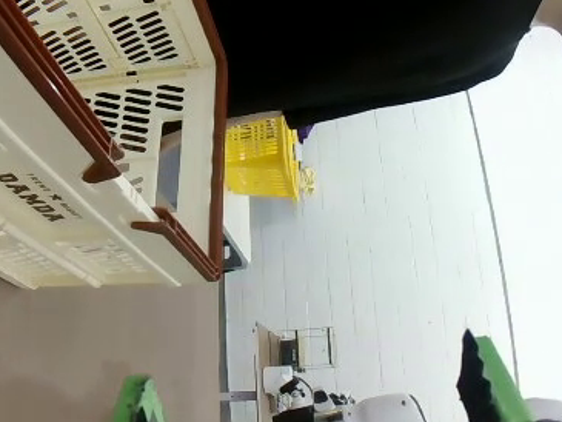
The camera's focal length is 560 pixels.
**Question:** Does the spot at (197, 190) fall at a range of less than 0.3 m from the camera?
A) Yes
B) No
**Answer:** B) No

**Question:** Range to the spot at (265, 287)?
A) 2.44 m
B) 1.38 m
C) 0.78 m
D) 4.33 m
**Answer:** D) 4.33 m

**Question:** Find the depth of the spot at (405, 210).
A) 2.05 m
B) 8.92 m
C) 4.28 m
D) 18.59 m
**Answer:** C) 4.28 m

